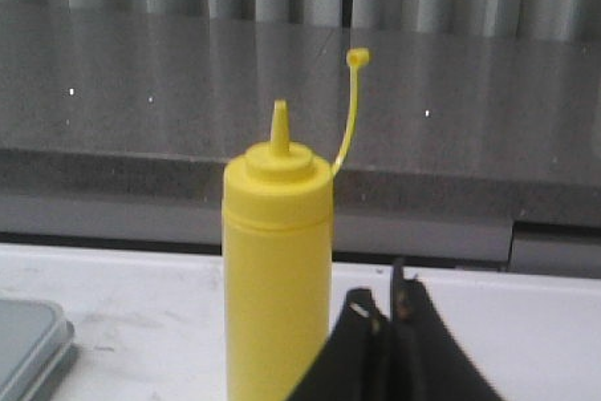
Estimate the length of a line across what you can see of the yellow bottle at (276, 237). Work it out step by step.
Real size ~ 6.0 cm
Edges: (223, 230), (331, 246)
Size in pixels = sqrt((331 - 223)**2 + (246 - 230)**2) = 109 px
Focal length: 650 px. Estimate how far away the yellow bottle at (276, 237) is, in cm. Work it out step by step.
Depth = focal length * real size / size in pixels = 650 * 6.0 / 109 = 35.8 cm
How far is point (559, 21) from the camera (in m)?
1.13
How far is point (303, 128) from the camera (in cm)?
64.4
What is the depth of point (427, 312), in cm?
10.0
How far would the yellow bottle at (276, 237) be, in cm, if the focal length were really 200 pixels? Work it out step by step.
Depth = focal length * real size / size in pixels = 200 * 6.0 / 109 = 11.0 cm
